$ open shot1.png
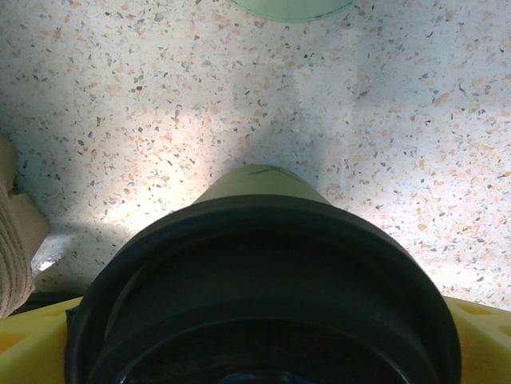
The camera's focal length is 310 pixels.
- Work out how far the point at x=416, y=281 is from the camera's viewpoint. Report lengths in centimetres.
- The point at x=416, y=281 sits about 6.5 cm away.
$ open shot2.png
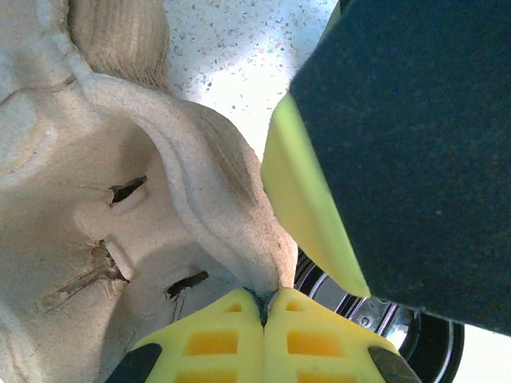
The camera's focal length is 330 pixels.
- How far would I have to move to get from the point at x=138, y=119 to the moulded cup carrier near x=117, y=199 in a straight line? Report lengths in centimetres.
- 5.3 cm or so.
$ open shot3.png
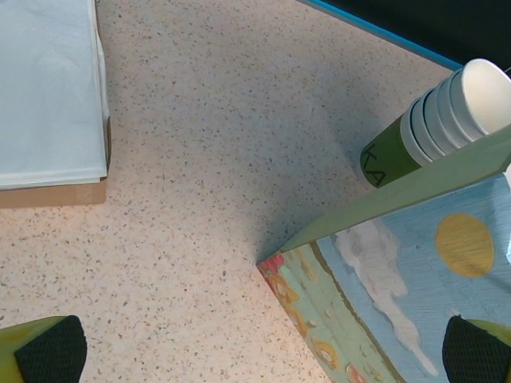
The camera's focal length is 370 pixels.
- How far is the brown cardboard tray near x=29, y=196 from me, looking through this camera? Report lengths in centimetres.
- I'd estimate 29.6 cm.
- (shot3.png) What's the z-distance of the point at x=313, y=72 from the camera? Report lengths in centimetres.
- Around 50.7 cm.
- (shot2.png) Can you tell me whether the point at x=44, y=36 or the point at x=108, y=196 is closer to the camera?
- The point at x=44, y=36 is in front.
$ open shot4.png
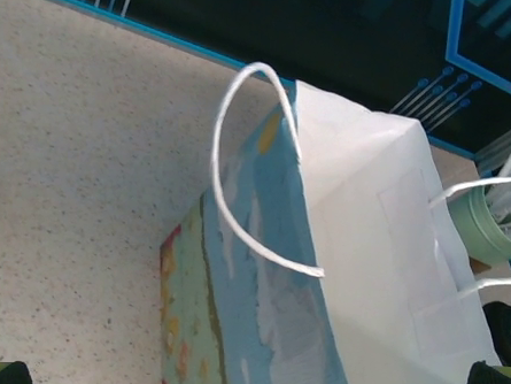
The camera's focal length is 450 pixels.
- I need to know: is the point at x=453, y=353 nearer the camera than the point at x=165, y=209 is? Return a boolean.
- True
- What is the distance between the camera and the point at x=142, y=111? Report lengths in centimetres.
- The point at x=142, y=111 sits about 56.5 cm away.
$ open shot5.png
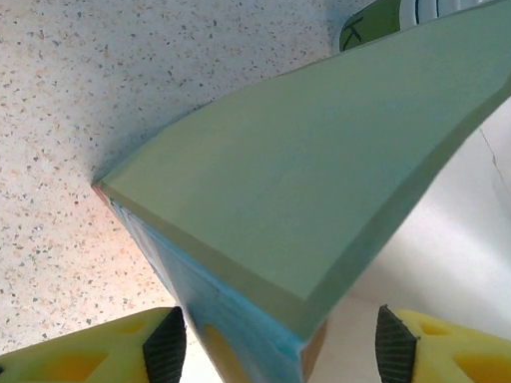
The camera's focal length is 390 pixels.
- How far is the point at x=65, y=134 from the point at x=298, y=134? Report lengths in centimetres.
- It comes to 22.1 cm.
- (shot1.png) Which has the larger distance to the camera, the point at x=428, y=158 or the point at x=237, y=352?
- The point at x=428, y=158 lies farther out.
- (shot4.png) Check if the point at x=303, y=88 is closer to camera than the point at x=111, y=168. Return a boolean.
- True
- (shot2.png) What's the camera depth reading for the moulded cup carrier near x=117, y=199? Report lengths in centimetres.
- Its depth is about 13.2 cm.
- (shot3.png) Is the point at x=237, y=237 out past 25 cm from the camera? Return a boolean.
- True
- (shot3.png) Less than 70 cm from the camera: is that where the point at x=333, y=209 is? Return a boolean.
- True
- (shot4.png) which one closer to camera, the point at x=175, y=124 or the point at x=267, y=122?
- The point at x=267, y=122 is closer to the camera.
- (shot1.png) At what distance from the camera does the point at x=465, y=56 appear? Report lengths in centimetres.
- Depth: 14.9 cm.
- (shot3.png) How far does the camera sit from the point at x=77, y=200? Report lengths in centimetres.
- 32.2 cm, roughly.
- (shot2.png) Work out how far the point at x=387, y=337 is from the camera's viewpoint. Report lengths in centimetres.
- Roughly 17.8 cm from the viewpoint.
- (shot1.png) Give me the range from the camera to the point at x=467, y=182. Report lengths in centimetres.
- It's 16.8 cm away.
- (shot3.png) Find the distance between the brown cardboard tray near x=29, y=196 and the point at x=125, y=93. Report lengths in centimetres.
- Approximately 15.0 cm.
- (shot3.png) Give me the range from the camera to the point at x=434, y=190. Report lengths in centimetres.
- Looks like 18.8 cm.
